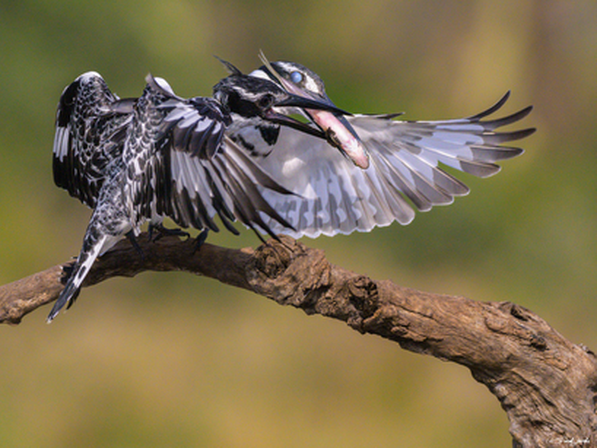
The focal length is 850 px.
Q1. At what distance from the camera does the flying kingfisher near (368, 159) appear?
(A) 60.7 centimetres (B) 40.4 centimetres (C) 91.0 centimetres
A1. A

